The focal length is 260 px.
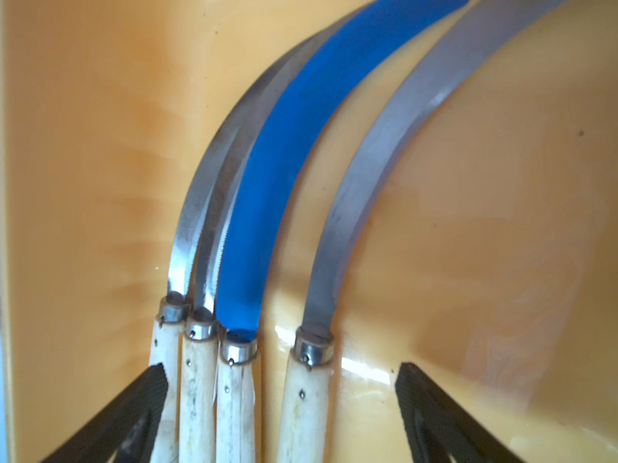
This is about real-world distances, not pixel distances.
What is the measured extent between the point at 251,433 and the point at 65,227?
12.2cm

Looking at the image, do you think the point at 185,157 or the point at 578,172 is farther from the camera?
the point at 185,157

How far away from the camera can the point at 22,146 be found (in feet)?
0.272

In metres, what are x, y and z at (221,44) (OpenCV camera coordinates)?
(-0.043, -0.085, 0.123)

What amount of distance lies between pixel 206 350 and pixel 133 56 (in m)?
0.131

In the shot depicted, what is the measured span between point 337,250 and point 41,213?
11.9 cm

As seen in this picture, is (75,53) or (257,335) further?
(257,335)

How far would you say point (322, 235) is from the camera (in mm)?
114

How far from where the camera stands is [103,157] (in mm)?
106

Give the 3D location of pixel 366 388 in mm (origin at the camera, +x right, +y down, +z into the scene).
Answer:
(26, 67, 122)

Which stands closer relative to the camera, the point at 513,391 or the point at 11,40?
the point at 11,40

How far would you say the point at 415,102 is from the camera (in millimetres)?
98

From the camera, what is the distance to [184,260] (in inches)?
5.41

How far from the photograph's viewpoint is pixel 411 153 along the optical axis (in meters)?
0.107

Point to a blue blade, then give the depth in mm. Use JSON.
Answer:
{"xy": [275, 160], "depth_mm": 114}

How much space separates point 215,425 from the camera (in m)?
0.130

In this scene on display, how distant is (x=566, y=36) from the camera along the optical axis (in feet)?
0.297

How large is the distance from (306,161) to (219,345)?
9.5 cm
